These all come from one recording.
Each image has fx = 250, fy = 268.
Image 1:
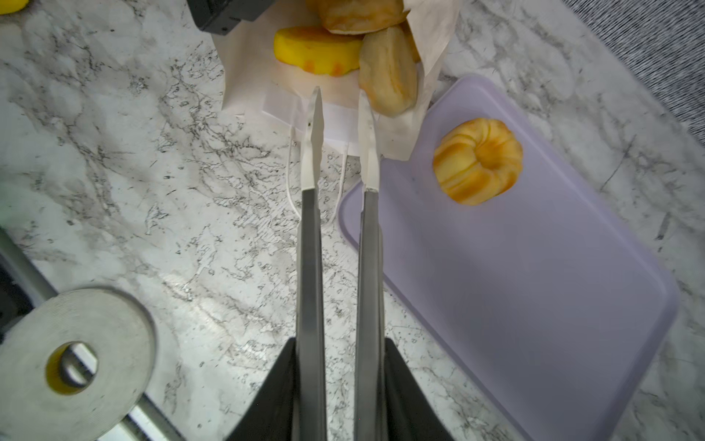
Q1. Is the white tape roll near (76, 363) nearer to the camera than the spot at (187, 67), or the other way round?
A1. the white tape roll near (76, 363)

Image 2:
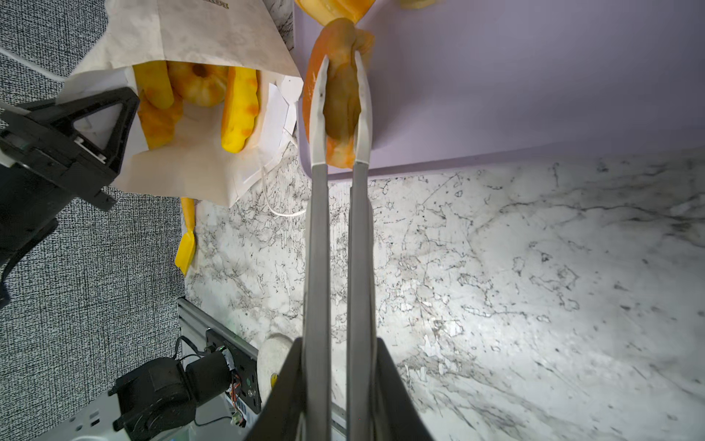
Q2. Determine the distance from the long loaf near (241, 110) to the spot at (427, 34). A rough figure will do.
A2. 24 cm

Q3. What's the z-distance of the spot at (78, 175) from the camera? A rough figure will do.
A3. 20 cm

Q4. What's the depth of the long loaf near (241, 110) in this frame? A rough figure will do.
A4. 32 cm

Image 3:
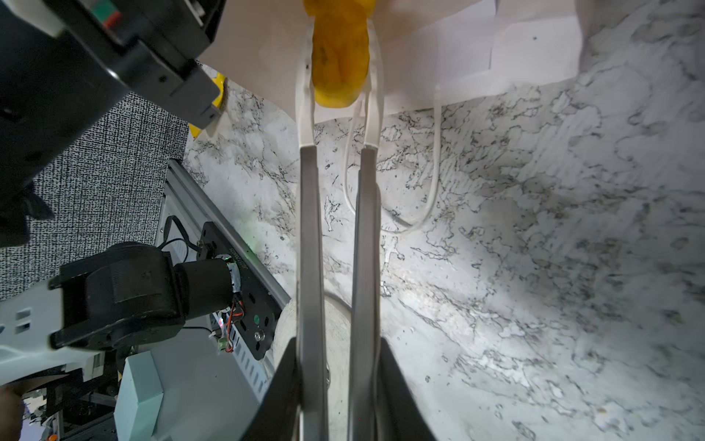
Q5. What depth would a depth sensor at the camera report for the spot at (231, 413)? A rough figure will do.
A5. 33 cm

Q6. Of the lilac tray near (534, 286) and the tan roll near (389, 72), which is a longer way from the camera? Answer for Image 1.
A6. the lilac tray

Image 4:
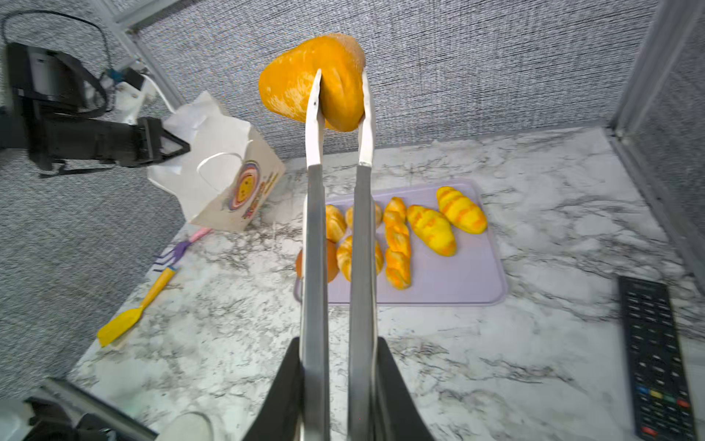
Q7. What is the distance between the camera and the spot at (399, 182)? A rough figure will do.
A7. 61 cm

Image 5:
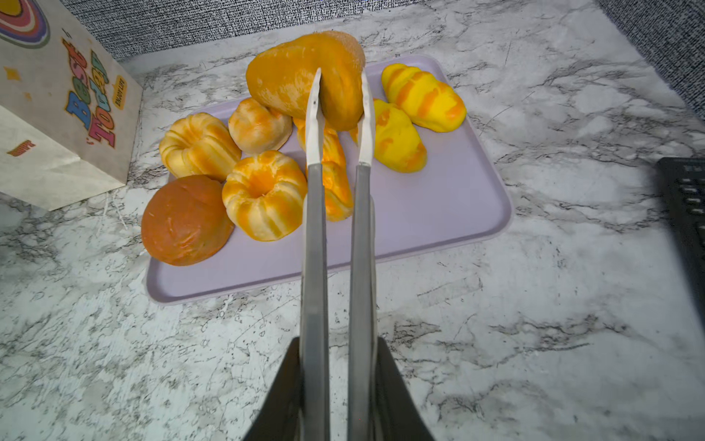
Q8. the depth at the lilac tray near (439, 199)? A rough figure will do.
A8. 26 cm

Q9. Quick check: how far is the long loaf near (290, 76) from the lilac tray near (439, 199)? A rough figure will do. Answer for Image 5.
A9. 18 cm

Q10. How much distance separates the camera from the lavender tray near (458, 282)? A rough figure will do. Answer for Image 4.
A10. 42 cm

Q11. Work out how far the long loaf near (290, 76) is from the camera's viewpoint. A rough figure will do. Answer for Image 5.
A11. 17 cm

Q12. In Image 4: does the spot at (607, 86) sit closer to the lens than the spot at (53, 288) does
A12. yes

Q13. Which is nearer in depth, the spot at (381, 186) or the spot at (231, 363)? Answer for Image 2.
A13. the spot at (381, 186)

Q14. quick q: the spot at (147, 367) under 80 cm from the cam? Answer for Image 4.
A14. yes

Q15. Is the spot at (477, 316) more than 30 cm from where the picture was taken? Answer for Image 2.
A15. no

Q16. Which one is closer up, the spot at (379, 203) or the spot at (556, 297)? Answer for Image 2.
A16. the spot at (556, 297)

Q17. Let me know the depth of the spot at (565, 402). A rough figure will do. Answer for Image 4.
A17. 29 cm

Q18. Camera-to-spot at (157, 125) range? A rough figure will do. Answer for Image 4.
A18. 42 cm

